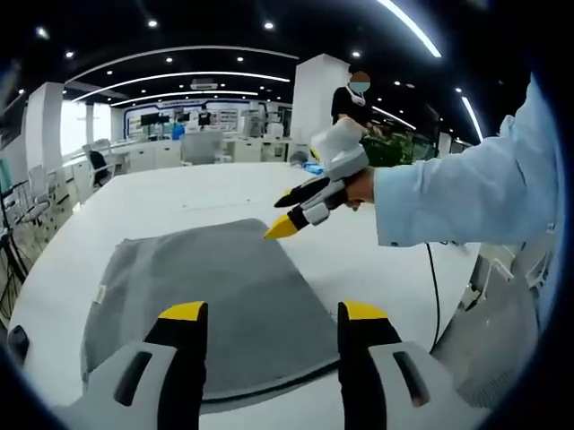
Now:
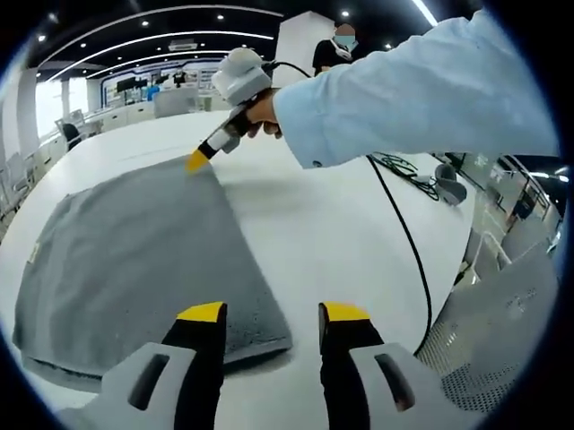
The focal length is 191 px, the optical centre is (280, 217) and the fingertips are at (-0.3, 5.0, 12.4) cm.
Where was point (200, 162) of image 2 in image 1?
[287, 232]
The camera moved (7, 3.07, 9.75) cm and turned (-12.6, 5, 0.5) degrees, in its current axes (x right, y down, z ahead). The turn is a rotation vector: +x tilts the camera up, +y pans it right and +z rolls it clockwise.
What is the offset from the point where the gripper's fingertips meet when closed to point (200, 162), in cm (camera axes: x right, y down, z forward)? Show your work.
Match in image 1: (287, 232)
Lens distortion: too large to triangulate
Depth by eye ≈ 24.3 cm
Right of the camera ≈ -11.3 cm
Down from the camera ≈ -7.8 cm
Offset = (right, down, depth) - fingertips = (-11.3, -7.8, 24.3) - (-0.3, 5.0, 12.4) = (-11.0, -12.8, 11.9) cm
Would the fingertips close on that exact spot? no
